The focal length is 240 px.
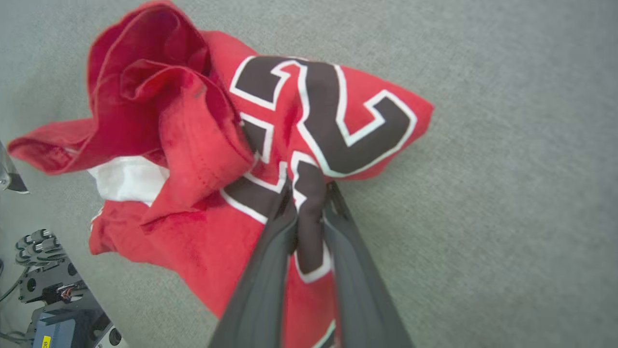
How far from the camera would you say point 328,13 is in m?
0.19

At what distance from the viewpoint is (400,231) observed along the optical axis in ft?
0.47

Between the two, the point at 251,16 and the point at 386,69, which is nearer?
the point at 386,69

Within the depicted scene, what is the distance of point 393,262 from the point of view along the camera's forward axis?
140 millimetres

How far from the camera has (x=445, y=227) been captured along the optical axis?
0.14m

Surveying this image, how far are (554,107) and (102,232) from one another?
0.33 meters

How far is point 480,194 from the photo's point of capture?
0.461 feet

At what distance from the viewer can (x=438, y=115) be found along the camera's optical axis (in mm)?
155

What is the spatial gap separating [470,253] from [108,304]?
269 millimetres

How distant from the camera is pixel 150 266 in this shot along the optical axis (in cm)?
17.3

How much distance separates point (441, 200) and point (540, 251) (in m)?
0.06

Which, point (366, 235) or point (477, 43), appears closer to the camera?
point (366, 235)

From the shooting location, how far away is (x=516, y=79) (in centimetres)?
15.5

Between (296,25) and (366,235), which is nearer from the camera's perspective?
(366,235)

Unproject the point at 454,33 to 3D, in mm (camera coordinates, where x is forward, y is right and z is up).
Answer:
(170, 108, 104)

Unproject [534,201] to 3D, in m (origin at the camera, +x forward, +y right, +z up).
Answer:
(0.136, 0.134, -0.016)

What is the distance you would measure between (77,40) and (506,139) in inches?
15.38
